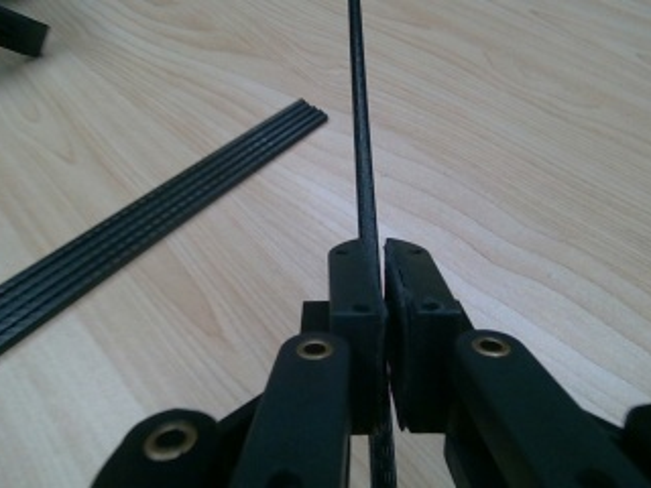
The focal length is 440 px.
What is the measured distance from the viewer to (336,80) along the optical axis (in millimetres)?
271

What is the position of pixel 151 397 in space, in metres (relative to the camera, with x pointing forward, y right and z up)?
(0.171, -0.067, -0.059)

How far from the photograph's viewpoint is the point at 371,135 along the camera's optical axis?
0.243 m

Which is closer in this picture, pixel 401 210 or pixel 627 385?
pixel 627 385

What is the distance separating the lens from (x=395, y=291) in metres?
0.089

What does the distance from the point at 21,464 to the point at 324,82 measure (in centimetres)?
23.6

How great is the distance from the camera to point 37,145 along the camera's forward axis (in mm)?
255

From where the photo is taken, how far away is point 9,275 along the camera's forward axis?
207 millimetres

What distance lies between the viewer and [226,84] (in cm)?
27.6

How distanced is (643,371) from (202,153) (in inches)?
8.92

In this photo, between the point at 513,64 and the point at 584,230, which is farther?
the point at 513,64

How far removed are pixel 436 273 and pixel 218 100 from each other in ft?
0.716

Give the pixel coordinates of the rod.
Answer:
(361, 123)

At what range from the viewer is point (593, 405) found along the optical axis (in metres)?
0.158

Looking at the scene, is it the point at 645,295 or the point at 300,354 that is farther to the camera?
the point at 645,295

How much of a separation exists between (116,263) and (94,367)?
47mm

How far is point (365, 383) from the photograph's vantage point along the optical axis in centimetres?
7.7

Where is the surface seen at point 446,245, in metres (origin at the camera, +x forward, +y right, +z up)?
(0.201, 0.055, 0.000)
